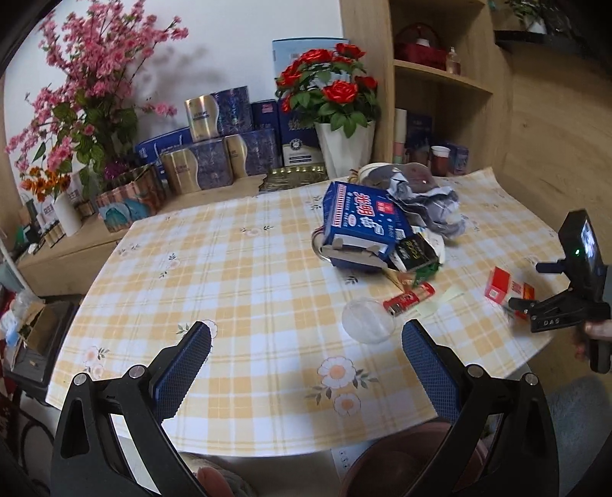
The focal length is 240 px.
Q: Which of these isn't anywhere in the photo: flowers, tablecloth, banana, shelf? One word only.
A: Banana
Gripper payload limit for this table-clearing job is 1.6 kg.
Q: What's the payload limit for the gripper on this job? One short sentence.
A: The gripper payload limit is 1.6 kg.
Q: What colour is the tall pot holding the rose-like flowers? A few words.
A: It's white
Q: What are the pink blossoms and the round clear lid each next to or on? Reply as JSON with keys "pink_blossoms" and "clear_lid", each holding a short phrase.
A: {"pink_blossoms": "next to the white wall", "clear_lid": "on the table"}
Q: I want to know how far the blue box near 363,222 is from the camera. Answer in centimetres. Answer in a sentence.
A: The depth is 26.6 centimeters.
Q: Compare the depth of the red wrapper near 408,298 and the yellow checked tablecloth near 237,276; which is closer to the camera? Answer in a sentence.
A: That's the red wrapper.
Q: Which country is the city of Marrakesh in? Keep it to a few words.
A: Morocco
